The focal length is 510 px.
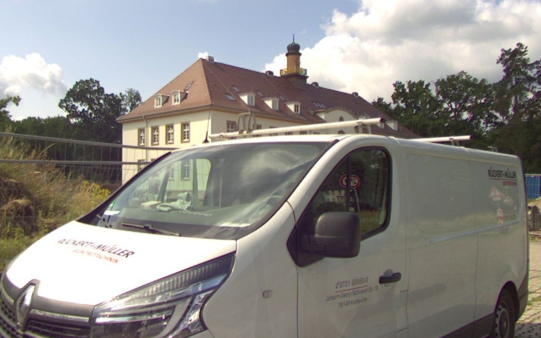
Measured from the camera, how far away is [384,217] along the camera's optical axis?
3587 mm

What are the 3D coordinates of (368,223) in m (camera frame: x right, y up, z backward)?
(0.65, -0.36, -3.65)

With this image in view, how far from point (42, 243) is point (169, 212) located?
89cm

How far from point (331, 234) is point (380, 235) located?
0.51m

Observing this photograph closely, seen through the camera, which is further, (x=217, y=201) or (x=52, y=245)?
(x=217, y=201)

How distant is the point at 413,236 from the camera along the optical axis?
3.65 meters

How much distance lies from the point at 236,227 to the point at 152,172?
1.38 m

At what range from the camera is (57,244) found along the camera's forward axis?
3010mm

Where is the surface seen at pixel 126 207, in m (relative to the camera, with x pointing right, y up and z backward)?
(-1.12, -0.28, -3.81)

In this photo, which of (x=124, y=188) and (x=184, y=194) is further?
(x=124, y=188)

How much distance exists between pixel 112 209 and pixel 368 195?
1900 millimetres

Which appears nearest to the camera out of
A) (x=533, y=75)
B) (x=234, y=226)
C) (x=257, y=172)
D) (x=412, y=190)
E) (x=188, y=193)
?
(x=234, y=226)

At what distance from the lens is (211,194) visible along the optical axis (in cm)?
469

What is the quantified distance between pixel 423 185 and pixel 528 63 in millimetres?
94179

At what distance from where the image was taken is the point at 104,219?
11.4 ft

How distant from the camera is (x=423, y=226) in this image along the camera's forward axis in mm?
3771

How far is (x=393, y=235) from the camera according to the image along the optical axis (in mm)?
3459

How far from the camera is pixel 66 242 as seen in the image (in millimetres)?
2928

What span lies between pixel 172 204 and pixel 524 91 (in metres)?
93.2

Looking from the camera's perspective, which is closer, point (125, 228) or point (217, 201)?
point (125, 228)

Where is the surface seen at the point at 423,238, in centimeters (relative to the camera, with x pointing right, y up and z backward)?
(103, -47, -375)

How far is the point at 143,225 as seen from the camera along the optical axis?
3060 millimetres

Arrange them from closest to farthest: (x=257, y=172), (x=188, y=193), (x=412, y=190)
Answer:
(x=188, y=193), (x=412, y=190), (x=257, y=172)
